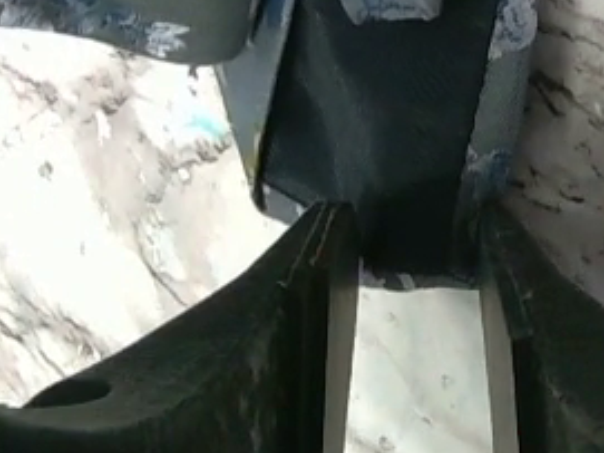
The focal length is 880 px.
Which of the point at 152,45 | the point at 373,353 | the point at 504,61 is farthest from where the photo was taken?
the point at 373,353

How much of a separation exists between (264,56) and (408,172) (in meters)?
0.041

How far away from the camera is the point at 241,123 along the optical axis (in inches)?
6.89

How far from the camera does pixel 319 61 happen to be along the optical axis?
15.5 centimetres

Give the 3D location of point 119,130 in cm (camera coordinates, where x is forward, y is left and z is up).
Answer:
(23.5, 4.7, 2.5)

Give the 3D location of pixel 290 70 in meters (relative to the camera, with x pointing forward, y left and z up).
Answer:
(0.162, 0.002, 0.029)

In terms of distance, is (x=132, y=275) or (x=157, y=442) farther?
(x=132, y=275)

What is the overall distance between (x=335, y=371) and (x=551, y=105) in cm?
5.3

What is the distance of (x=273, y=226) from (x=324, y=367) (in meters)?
0.086

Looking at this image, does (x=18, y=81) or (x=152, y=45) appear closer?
(x=152, y=45)

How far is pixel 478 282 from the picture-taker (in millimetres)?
145

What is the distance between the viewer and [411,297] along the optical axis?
173 mm

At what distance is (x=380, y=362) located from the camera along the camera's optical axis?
0.608 ft

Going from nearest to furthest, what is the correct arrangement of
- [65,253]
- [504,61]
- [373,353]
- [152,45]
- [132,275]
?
[504,61]
[152,45]
[373,353]
[132,275]
[65,253]

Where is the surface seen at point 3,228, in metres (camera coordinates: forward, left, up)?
(0.307, 0.096, 0.000)

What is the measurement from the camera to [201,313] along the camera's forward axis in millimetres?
100

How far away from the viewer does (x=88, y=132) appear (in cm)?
24.8

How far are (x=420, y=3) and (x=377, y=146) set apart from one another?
0.094 feet

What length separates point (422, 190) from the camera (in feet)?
0.463

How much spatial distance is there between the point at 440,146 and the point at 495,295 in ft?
0.131

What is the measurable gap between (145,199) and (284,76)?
0.084 meters

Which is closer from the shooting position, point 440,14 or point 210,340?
point 210,340

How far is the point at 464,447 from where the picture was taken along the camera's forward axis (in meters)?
0.174
